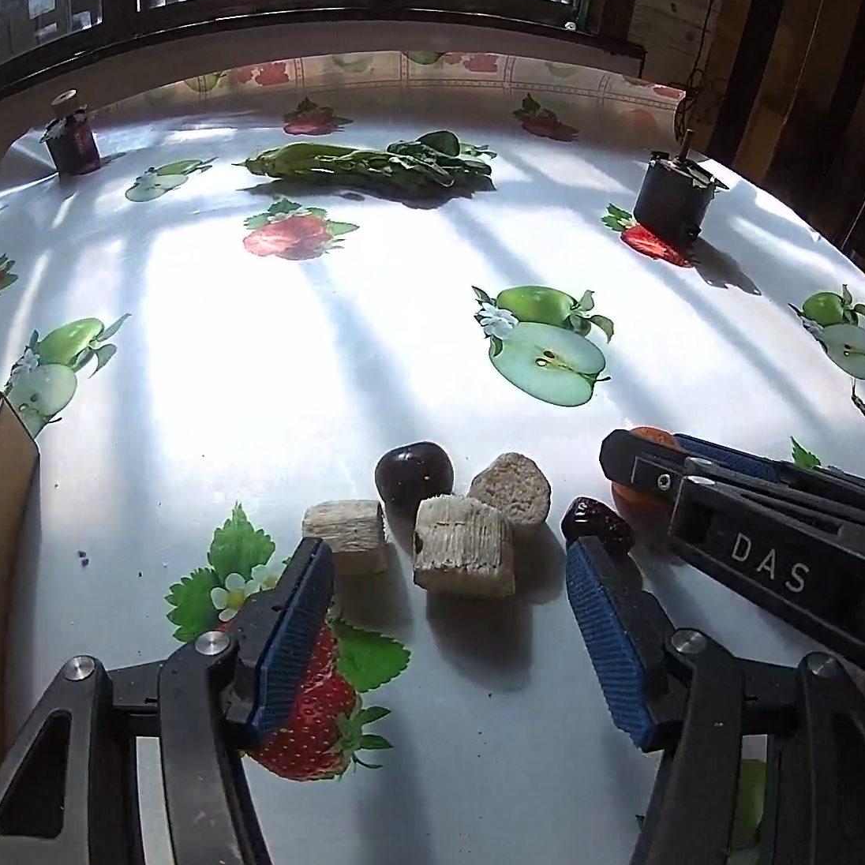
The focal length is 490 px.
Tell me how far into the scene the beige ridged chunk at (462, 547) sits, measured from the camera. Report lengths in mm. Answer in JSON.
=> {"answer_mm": 134}
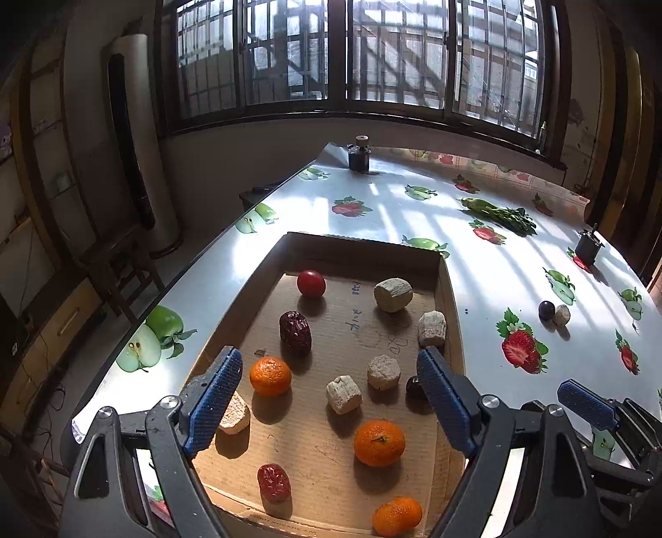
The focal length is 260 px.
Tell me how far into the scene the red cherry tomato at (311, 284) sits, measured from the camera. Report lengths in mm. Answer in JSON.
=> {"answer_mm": 269}
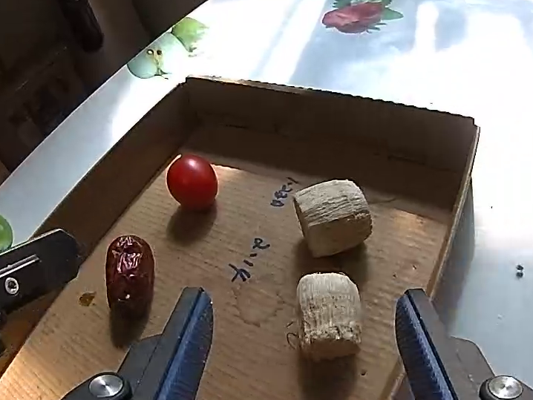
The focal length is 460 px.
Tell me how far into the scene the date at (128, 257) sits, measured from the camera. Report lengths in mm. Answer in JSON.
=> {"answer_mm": 219}
